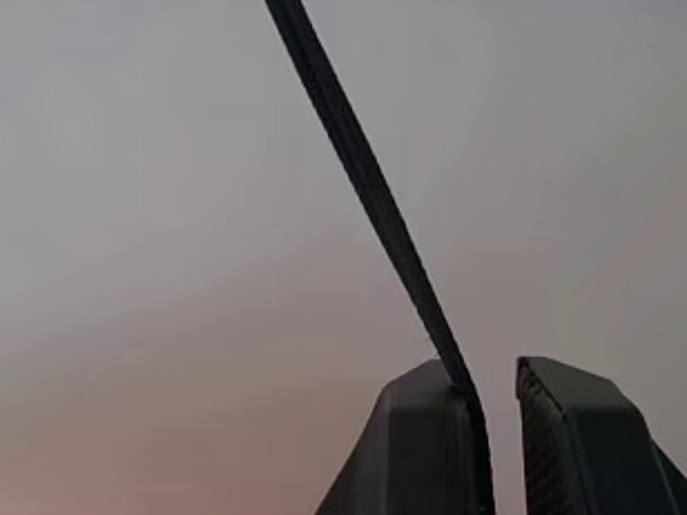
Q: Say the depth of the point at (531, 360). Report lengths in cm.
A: 9.1 cm
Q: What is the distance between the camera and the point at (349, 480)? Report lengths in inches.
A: 2.9 in
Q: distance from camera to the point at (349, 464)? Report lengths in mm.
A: 75 mm
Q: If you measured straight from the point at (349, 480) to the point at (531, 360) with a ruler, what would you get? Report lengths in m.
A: 0.028 m
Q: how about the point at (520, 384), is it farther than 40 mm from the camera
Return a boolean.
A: true
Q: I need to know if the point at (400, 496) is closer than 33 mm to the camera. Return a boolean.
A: false
